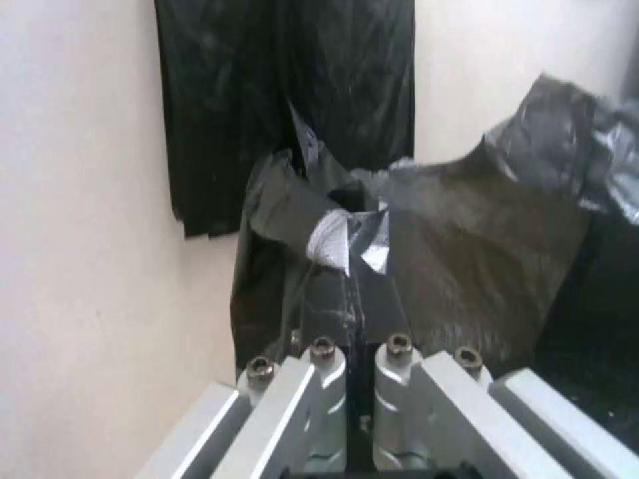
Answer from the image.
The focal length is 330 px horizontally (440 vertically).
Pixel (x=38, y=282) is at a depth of 364 mm.
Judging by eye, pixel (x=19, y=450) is 421 mm from the camera.
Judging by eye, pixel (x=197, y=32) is 298 mm from the camera.
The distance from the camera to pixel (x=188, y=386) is 493 mm.
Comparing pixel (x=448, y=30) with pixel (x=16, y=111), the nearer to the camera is pixel (x=16, y=111).
